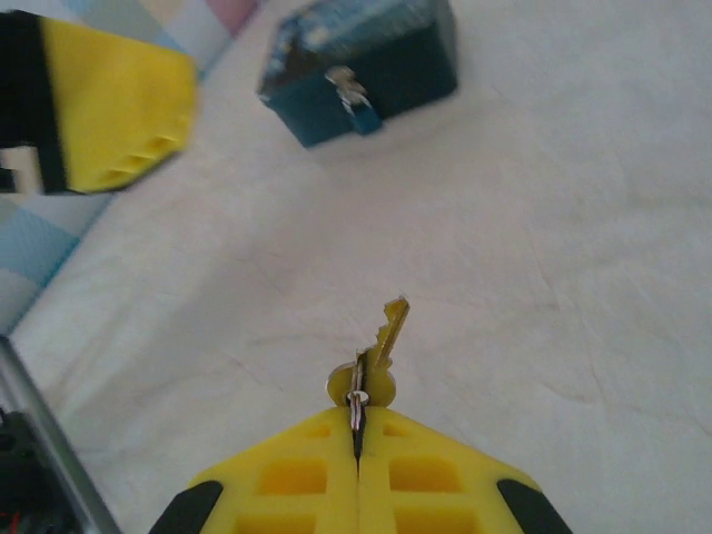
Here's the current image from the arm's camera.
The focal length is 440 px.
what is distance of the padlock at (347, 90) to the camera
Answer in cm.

38.3 cm

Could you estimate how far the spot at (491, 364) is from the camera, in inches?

10.0 in

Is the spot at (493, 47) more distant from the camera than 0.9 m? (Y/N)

N

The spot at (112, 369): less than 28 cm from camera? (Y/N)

N

